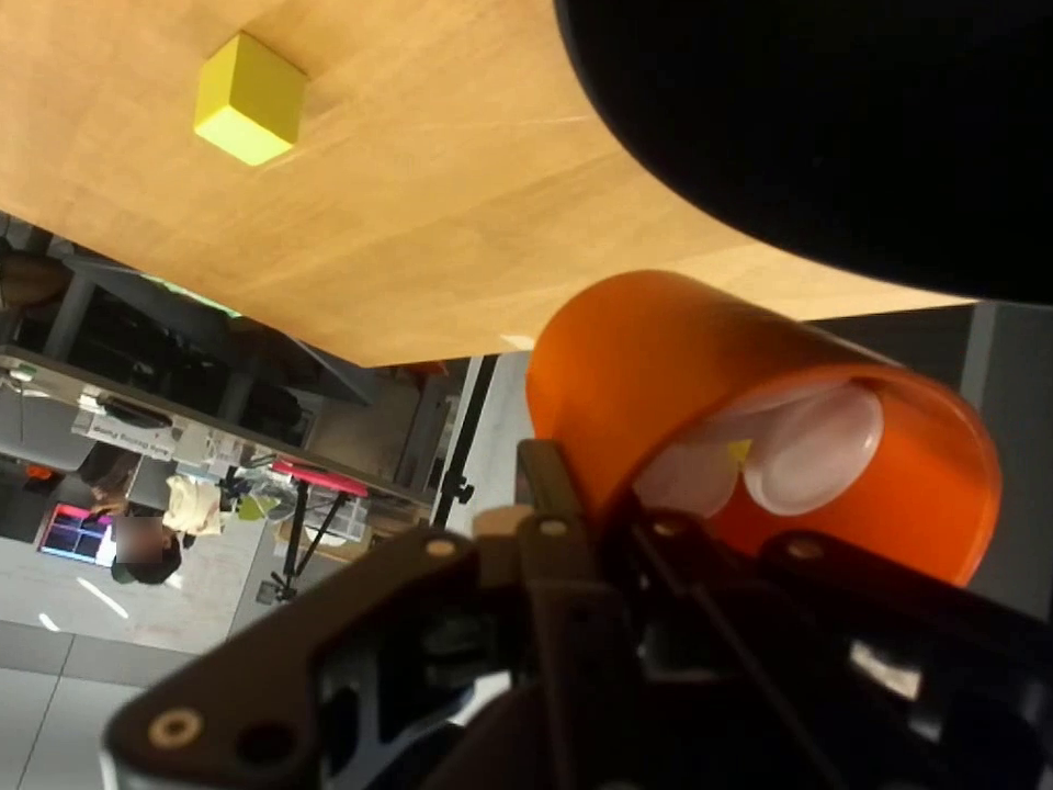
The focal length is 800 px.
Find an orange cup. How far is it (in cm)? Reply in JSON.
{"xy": [657, 349], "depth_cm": 15.3}
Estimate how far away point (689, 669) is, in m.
0.106
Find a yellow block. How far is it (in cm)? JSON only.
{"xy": [248, 83], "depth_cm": 28.6}
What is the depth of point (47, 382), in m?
2.296
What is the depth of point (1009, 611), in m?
0.106
